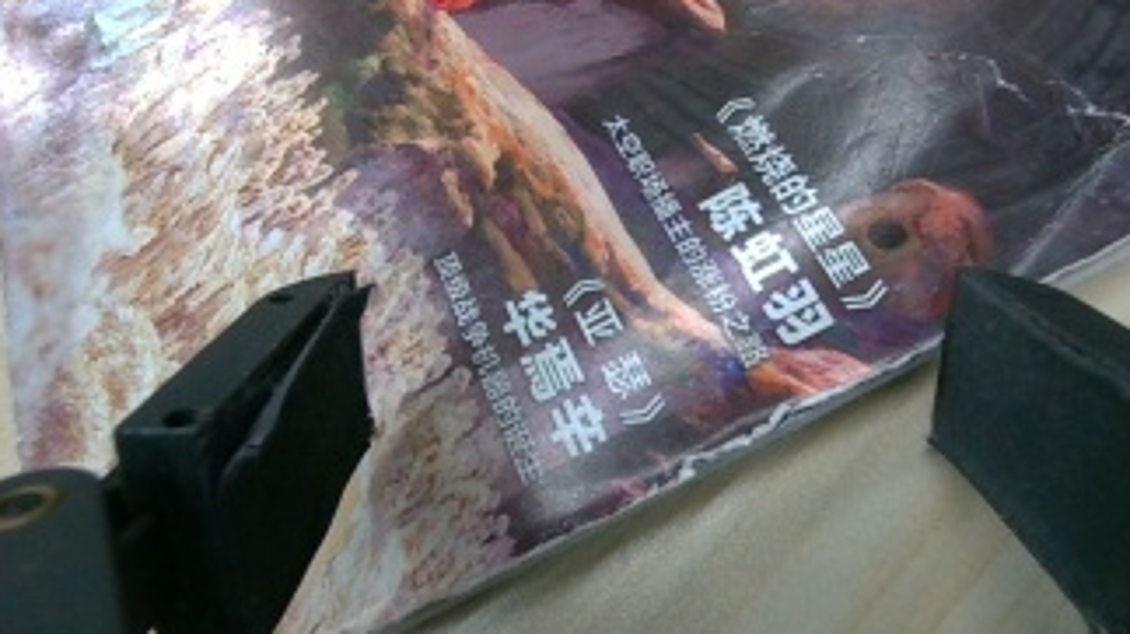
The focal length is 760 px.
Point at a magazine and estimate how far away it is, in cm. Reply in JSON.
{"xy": [648, 89], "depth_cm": 12.6}
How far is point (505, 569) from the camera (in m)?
0.105
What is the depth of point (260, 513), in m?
0.069
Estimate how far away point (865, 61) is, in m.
0.120
